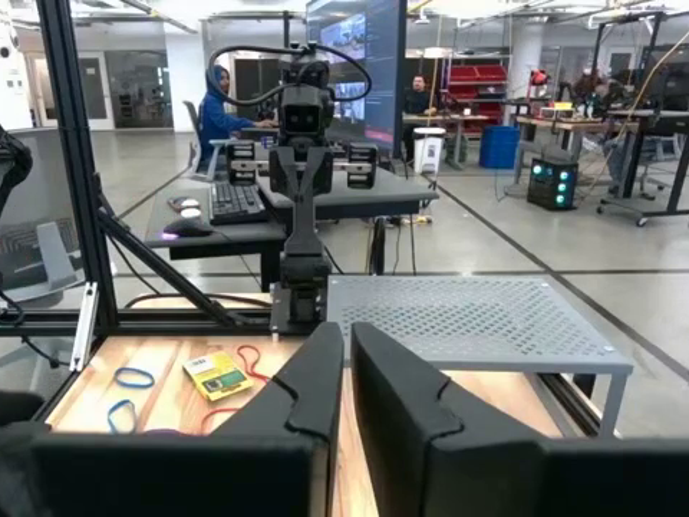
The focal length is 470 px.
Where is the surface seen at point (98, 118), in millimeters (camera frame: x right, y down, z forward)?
(-2674, -1522, 4823)

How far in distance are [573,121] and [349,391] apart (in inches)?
207.83

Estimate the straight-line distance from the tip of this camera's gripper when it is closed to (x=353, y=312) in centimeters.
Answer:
49.6

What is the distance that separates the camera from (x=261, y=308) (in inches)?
35.65

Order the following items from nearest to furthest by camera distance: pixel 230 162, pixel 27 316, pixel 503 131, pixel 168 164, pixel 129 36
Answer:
pixel 230 162 < pixel 27 316 < pixel 168 164 < pixel 129 36 < pixel 503 131

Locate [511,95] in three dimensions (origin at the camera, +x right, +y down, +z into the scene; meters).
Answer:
(1.912, -1.882, 5.571)

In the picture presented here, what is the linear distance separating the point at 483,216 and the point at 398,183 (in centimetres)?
363.8

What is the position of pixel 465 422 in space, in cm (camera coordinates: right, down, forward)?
(1.6, 2.1, 6.2)

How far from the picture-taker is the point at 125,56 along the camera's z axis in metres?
4.670

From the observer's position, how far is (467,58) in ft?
17.579

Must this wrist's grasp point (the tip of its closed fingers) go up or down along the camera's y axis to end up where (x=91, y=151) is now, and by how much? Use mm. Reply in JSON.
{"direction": "up", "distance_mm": 193}

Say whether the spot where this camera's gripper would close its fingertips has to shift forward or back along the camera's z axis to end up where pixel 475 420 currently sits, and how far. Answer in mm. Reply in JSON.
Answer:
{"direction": "back", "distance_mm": 46}

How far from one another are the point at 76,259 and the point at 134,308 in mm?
1176

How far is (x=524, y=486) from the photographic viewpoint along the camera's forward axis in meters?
0.040

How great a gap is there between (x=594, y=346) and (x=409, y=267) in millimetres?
2920

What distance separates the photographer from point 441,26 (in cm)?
519.7

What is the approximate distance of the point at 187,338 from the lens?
2.675 feet

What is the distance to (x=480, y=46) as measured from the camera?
17.653 feet

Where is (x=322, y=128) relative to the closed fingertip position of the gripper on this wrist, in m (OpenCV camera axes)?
(-0.029, -0.176, 0.456)

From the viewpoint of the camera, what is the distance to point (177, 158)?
4.408 m

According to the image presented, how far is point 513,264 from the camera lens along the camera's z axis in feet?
11.695

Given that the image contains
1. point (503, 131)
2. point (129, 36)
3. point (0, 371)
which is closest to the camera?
point (0, 371)

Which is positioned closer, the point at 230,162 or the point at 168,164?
the point at 230,162

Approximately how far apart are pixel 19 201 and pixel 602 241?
4204 millimetres

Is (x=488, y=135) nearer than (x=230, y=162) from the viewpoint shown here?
No

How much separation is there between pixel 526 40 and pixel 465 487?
614.9 cm

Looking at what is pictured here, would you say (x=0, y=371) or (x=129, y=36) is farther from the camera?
(x=129, y=36)
